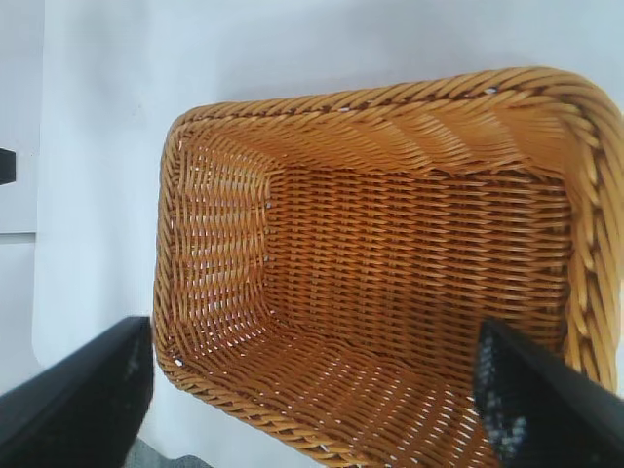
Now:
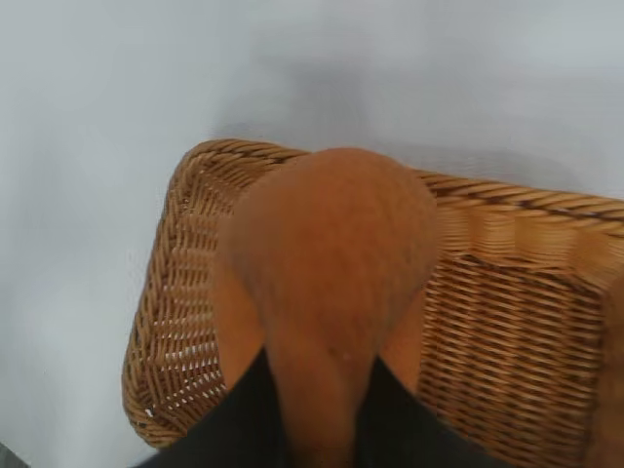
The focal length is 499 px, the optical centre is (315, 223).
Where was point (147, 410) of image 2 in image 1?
[177, 361]
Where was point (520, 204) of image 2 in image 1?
[420, 99]
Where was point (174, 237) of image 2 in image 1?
[173, 208]
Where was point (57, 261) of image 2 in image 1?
[121, 256]
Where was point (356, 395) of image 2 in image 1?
on the gripper
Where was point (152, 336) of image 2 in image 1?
[172, 297]
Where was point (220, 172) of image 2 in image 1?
[202, 140]
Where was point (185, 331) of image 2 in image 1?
[203, 290]
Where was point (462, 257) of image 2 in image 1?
[430, 174]
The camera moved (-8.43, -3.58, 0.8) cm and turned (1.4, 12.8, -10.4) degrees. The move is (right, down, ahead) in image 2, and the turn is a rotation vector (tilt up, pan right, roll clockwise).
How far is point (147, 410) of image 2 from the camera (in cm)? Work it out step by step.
Match in image 1: (177, 361)
Lens distortion: small
Corrected for the turn = (177, 361) rotated by (-1.4, -12.8, 10.4) degrees = (18, 348)
Parallax in x = 18 - 147 = -129 px
Pixels from centre = 18 - 315 = -297 px
Depth = (focal length * move right - pixels from centre * move ahead) / parallax = (499 * (-8.43) - (-297) * 0.8) / (-129) = (-4206.57 - (-237.6)) / (-129) = -3968.97 / (-129) = 30.8 cm
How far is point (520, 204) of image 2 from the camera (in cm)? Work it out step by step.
Match in image 1: (420, 99)
Lens distortion: small
Corrected for the turn = (420, 99) rotated by (-1.4, -12.8, 10.4) degrees = (326, 125)
Parallax in x = 326 - 520 = -194 px
Pixels from centre = 326 - 315 = 11 px
Depth = (focal length * move right - pixels from centre * move ahead) / parallax = (499 * (-8.43) - 11 * 0.8) / (-194) = (-4206.57 - 8.8) / (-194) = -4215.37 / (-194) = 21.7 cm
